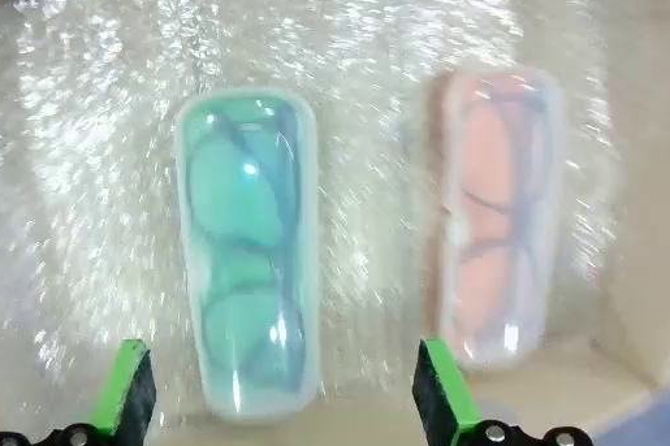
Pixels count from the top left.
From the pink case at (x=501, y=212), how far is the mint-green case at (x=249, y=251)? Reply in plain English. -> The distance separating the pink case at (x=501, y=212) and the mint-green case at (x=249, y=251) is roughly 122 mm.
